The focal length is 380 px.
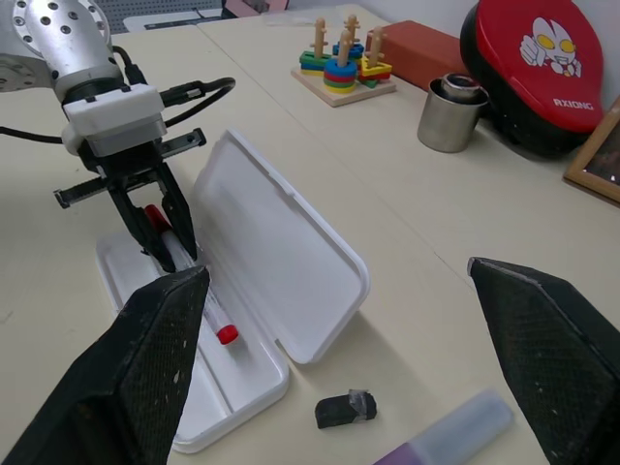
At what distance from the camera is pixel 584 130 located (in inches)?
18.02

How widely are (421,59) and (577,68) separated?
20.8cm

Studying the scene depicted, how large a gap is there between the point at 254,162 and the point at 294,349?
0.476ft

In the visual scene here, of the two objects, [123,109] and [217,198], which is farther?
[217,198]

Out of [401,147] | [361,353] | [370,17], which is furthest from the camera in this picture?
[370,17]

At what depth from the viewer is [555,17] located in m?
0.51

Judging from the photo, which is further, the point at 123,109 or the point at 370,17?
the point at 370,17

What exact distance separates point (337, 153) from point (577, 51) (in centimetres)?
35.8

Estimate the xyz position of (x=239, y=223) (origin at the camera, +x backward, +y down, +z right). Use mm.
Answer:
(-310, -9, -54)

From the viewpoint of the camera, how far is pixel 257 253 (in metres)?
0.29

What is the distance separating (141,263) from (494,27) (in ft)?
1.65

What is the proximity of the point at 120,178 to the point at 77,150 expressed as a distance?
0.106 feet

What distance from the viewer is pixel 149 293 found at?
0.252ft

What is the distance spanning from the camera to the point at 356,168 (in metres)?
0.45

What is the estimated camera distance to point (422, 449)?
0.769 feet

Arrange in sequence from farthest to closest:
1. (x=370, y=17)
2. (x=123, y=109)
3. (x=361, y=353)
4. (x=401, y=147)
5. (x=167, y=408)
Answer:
1. (x=370, y=17)
2. (x=401, y=147)
3. (x=361, y=353)
4. (x=123, y=109)
5. (x=167, y=408)

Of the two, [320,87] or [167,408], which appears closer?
[167,408]

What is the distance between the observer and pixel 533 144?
48.1cm

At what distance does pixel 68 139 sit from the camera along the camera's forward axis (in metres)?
0.25

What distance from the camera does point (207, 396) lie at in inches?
9.88

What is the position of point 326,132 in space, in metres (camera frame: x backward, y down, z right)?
(-0.502, -0.135, 0.027)

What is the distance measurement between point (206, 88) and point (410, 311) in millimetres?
240

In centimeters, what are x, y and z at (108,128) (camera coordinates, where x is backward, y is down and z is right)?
(-21.8, -6.2, -11.4)
